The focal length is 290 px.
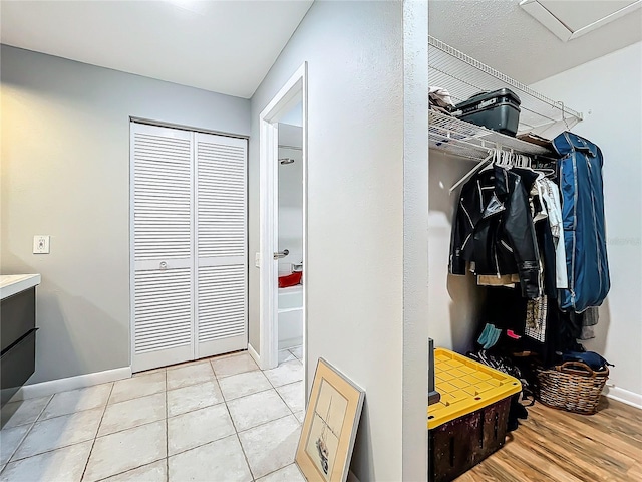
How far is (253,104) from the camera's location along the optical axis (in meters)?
2.64

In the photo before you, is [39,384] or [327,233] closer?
[327,233]

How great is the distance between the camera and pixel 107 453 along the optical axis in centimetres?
150

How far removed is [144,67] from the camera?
2195 millimetres

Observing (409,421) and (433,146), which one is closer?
(409,421)

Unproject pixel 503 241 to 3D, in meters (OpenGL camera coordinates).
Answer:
(1.09, 0.00, -1.75)

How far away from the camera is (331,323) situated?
1.45 metres

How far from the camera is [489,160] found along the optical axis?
1.98m

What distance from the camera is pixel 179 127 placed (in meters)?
2.49

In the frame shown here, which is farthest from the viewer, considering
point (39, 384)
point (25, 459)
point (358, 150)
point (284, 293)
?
point (284, 293)

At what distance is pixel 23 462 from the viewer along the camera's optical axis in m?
1.44

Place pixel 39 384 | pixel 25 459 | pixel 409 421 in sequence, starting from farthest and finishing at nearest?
pixel 39 384 > pixel 25 459 > pixel 409 421

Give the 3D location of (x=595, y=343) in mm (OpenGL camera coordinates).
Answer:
(1991, -746, -2119)

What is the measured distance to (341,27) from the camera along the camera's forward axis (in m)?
1.35

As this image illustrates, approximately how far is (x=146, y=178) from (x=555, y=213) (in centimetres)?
294

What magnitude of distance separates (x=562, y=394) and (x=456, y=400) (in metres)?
0.97

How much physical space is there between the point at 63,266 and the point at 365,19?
97.4 inches

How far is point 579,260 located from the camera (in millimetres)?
1761

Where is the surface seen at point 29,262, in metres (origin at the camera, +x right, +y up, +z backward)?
(-2.00, -0.15, -2.00)

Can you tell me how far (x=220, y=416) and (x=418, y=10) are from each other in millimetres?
2265

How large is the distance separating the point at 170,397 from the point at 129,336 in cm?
65

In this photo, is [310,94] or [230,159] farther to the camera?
[230,159]

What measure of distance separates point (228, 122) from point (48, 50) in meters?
1.22
